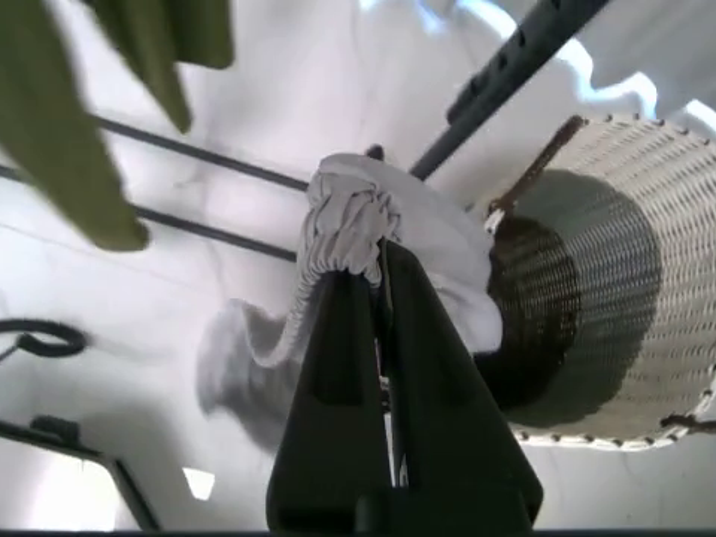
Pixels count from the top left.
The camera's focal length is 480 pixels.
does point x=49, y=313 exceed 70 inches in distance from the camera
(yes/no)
No.
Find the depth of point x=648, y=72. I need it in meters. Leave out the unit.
1.154
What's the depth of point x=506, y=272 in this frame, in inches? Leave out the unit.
38.6
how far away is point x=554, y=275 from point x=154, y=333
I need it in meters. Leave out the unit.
0.729
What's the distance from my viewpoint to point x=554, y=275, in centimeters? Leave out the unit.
91.9
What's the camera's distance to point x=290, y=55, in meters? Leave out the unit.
1.008
